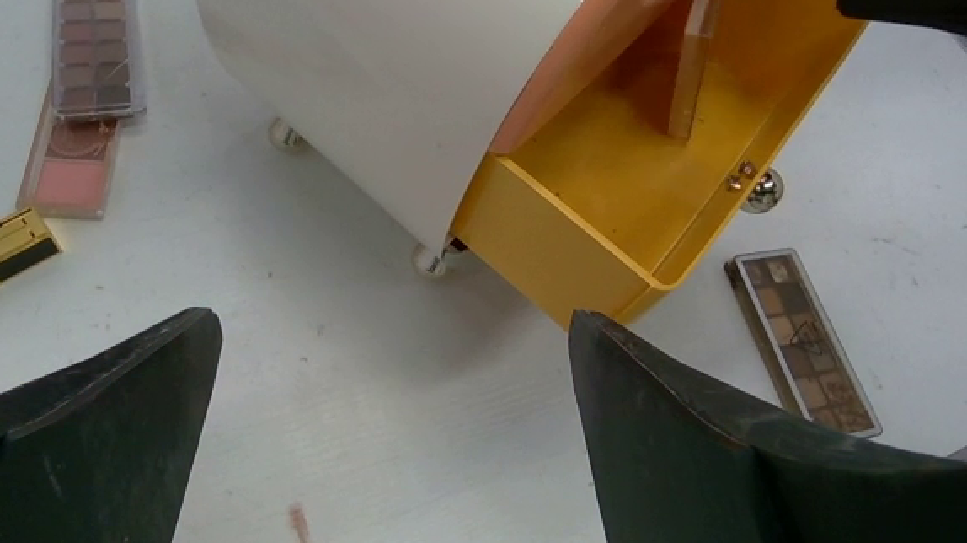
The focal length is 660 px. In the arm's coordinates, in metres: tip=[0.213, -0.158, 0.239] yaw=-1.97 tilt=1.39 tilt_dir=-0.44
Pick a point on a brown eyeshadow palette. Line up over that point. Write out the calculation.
Brown eyeshadow palette: at (96, 44)
Where the gripper would land: (319, 487)
Error right in the picture ≈ -0.166 m
Error up in the picture ≈ 0.262 m
Picture right, in the arm's axes = (cos(yaw), sin(yaw)) = (cos(-1.97), sin(-1.97)) = (-0.389, -0.921)
Picture up, in the arm's axes = (-sin(yaw), cos(yaw)) = (0.921, -0.389)
Move = error right * picture right + error up * picture up = -0.166 * (-0.389, -0.921) + 0.262 * (0.921, -0.389) = (0.306, 0.051) m
Goal = tip + move = (0.213, -0.158) + (0.306, 0.051) = (0.519, -0.107) m
Distance to move = sqrt(0.306^2 + 0.051^2) = 0.310 m
Lined up before the move (within 0.02 m)? 0.310 >= 0.02, so no
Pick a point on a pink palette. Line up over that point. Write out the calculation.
Pink palette: at (71, 169)
Where the gripper would land: (319, 487)
Error right in the picture ≈ -0.161 m
Error up in the picture ≈ 0.172 m
Picture right, in the arm's axes = (cos(yaw), sin(yaw)) = (cos(-1.97), sin(-1.97)) = (-0.389, -0.921)
Picture up, in the arm's axes = (-sin(yaw), cos(yaw)) = (0.921, -0.389)
Move = error right * picture right + error up * picture up = -0.161 * (-0.389, -0.921) + 0.172 * (0.921, -0.389) = (0.221, 0.081) m
Goal = tip + move = (0.213, -0.158) + (0.221, 0.081) = (0.434, -0.077) m
Distance to move = sqrt(0.221^2 + 0.081^2) = 0.235 m
Lined up before the move (within 0.02 m)? 0.235 >= 0.02, so no
